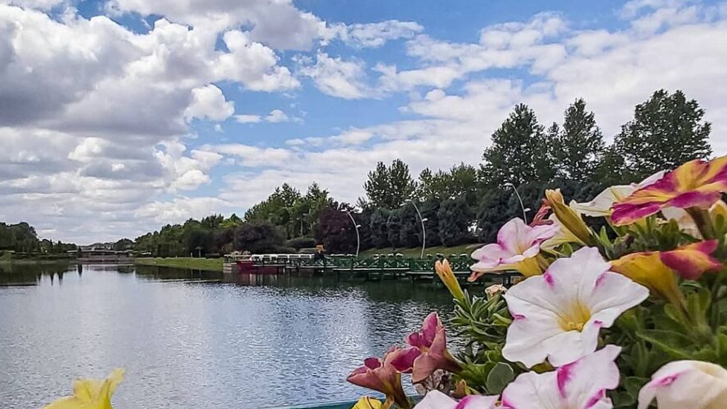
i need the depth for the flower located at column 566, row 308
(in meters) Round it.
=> 0.44 meters.
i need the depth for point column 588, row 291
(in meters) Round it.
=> 0.43 meters.
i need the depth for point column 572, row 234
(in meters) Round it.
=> 0.44 meters.
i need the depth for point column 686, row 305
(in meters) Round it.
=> 0.43 meters.
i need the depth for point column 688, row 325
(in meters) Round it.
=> 0.43 meters.
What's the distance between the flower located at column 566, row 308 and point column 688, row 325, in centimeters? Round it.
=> 6 centimeters.
